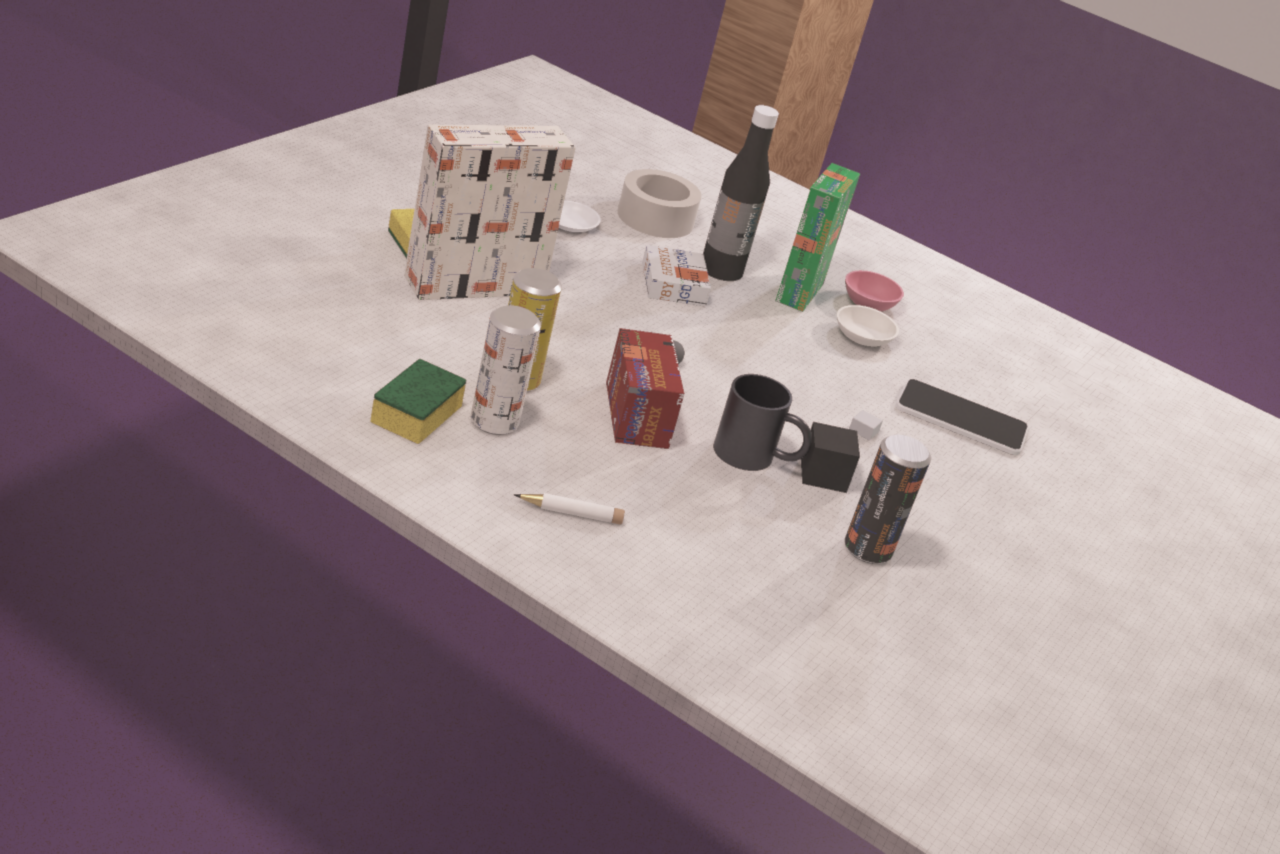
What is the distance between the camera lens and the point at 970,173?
4.35 meters

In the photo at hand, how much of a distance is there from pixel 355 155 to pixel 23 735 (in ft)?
2.90

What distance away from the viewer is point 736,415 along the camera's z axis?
1.68 meters

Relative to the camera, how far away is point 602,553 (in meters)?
1.54

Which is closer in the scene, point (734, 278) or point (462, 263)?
point (462, 263)

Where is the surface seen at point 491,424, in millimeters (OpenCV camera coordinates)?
(-157, -3, 1647)

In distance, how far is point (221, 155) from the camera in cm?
203.3

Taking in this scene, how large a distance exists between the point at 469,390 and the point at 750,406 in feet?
1.02

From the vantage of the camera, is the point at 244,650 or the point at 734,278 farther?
the point at 244,650

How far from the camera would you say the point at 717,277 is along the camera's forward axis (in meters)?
2.05

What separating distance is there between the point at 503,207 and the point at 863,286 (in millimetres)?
548

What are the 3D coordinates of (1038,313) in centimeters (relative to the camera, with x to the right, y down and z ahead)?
(55.7, -15.9, 218.2)

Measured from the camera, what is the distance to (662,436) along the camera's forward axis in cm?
169.7

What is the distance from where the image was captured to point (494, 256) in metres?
1.85

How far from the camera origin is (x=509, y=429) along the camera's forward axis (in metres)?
1.66

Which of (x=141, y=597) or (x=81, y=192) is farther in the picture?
(x=81, y=192)

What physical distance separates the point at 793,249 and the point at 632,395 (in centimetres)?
43.8
